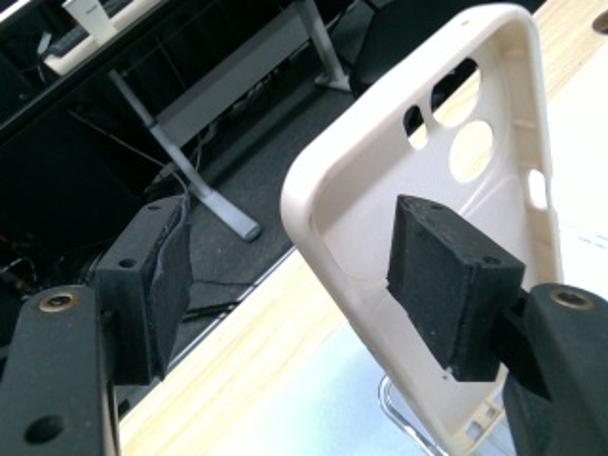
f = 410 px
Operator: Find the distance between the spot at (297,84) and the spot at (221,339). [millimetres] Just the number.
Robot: 1786
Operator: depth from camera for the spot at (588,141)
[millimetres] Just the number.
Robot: 279
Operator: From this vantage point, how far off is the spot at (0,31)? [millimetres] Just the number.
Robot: 1067
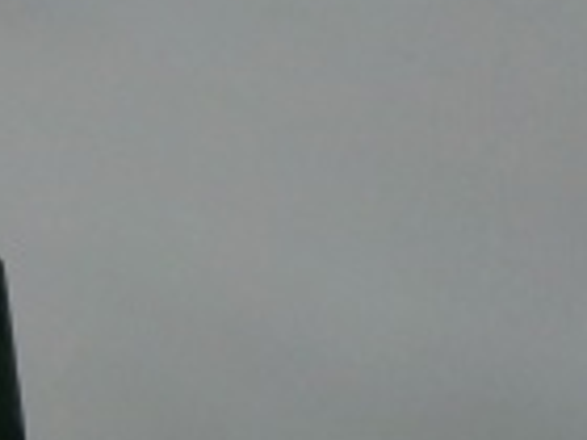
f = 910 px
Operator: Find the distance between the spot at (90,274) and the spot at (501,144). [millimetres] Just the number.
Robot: 116
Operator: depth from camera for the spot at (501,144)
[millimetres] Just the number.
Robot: 252
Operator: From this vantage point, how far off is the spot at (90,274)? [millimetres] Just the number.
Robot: 233
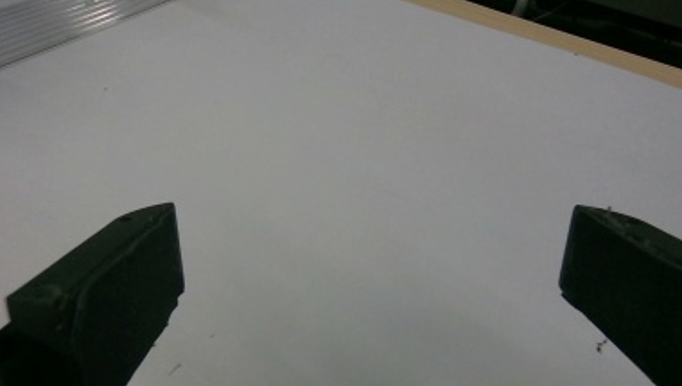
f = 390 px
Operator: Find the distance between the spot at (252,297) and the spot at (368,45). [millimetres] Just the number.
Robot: 246
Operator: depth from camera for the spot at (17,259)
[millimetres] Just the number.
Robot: 192
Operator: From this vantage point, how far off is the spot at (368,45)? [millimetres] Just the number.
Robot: 342
